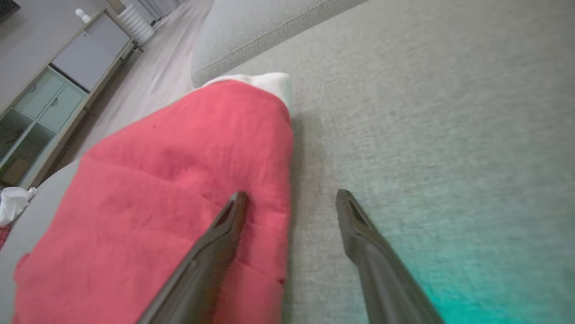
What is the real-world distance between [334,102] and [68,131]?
235.5 cm

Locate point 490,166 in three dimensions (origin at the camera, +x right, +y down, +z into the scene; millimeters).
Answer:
(77, -5, 81)

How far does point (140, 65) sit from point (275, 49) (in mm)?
2628

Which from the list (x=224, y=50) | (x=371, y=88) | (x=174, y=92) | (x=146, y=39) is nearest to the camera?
(x=371, y=88)

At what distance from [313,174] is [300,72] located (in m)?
0.097

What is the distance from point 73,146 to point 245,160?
8.439 ft

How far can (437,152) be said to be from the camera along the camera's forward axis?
92mm

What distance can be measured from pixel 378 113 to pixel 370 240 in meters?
0.071

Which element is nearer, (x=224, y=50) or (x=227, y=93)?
(x=227, y=93)

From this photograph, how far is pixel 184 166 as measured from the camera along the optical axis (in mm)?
112

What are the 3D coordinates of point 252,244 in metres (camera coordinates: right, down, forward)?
(-0.015, 0.027, 0.093)

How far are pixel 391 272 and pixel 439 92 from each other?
0.091 meters

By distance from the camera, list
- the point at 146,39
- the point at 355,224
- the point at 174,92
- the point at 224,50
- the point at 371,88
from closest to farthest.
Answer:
the point at 355,224 < the point at 371,88 < the point at 224,50 < the point at 174,92 < the point at 146,39

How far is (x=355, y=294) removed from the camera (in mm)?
80

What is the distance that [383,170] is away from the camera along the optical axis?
0.098 metres

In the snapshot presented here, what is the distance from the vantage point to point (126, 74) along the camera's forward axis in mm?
2274

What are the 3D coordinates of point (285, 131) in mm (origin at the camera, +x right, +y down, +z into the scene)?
(-1, -23, 106)

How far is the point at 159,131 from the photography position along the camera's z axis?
0.392 ft

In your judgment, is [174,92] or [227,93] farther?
[174,92]

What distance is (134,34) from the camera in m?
2.461

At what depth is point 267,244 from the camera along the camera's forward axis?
0.091m

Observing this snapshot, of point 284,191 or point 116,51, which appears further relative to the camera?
point 116,51

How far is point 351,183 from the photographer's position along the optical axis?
10.2 centimetres
